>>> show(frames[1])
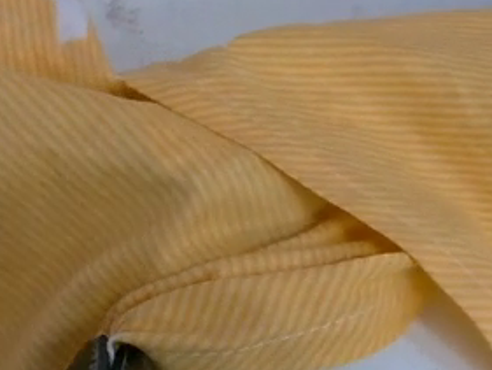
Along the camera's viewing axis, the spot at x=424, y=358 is 23.6cm out.
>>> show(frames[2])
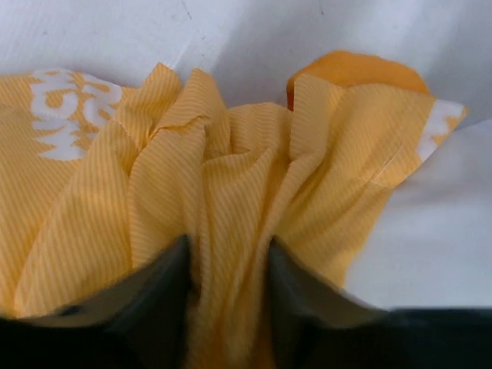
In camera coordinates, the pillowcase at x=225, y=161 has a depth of 15.7cm.
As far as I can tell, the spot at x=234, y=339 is 12.6cm from the camera.
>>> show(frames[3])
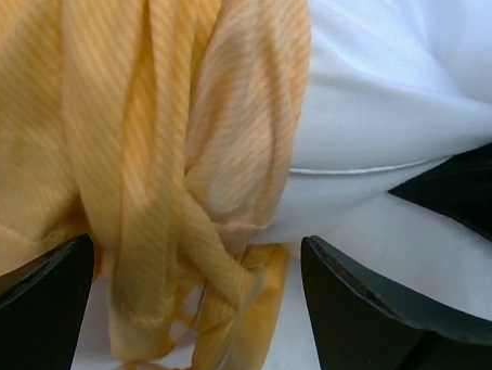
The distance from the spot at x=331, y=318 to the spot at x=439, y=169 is 7.3cm.
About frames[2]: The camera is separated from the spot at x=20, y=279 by 13.3cm.
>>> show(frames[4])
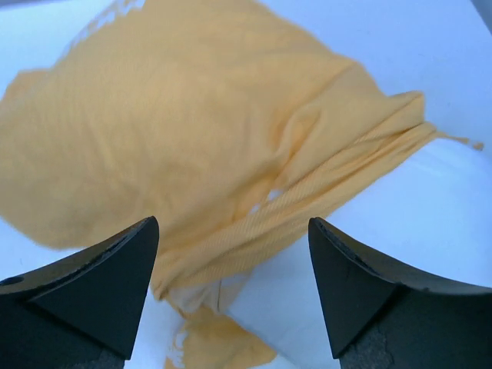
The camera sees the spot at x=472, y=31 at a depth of 58.0cm.
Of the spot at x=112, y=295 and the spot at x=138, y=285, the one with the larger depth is the spot at x=138, y=285.
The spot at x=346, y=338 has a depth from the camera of 9.7cm.
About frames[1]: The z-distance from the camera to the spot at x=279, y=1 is 33.6cm.
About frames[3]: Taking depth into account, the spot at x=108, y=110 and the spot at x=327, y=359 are 8.9cm apart.
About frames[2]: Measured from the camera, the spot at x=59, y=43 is 26.3cm away.
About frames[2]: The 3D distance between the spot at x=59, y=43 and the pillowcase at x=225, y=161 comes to 19.0cm.
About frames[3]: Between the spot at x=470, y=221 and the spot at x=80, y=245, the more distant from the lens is the spot at x=470, y=221.
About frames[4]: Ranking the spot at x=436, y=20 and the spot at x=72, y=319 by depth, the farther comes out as the spot at x=436, y=20.
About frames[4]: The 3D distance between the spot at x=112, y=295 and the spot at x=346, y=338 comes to 7.7cm.
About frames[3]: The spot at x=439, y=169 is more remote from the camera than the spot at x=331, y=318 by 4.0cm.
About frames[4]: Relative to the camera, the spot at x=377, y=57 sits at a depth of 52.4cm.
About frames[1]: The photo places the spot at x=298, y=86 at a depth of 22.6cm.
